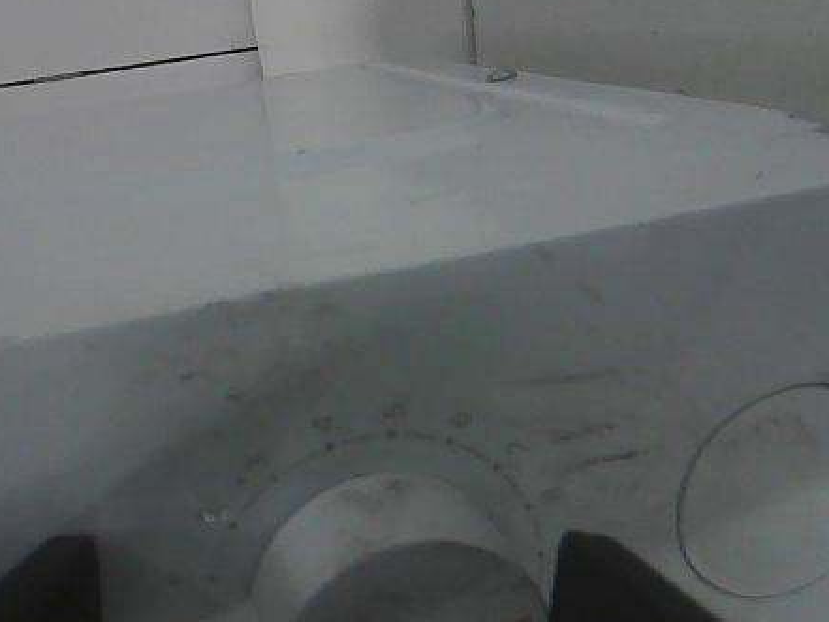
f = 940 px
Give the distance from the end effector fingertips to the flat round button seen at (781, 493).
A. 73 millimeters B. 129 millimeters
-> A
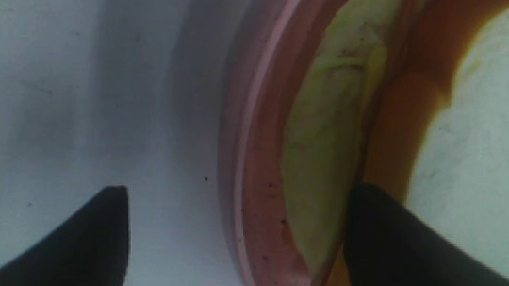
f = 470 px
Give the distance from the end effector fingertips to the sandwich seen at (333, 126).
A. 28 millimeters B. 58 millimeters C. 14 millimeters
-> B
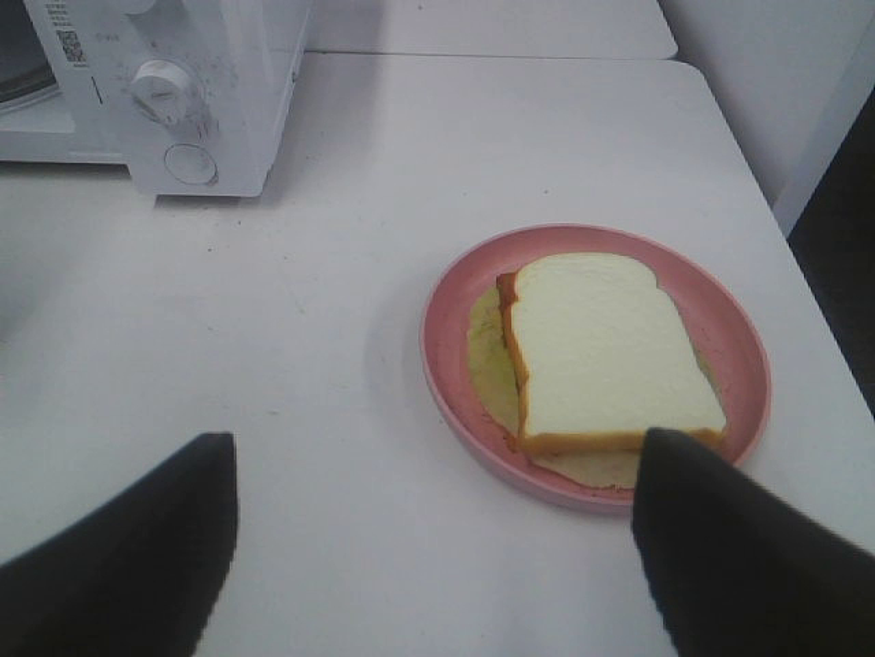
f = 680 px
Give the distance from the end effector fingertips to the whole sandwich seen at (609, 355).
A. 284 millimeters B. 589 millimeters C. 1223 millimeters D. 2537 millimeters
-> A
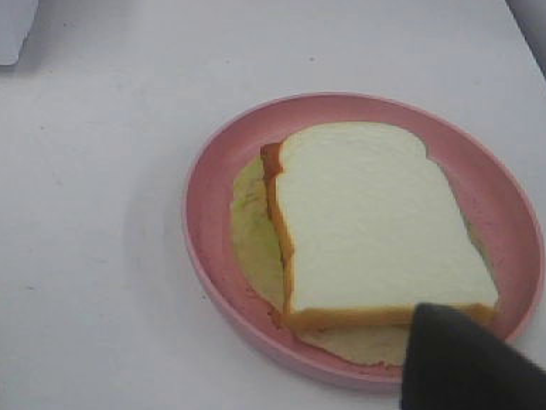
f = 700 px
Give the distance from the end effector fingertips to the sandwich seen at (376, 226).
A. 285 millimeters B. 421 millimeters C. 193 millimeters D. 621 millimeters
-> A
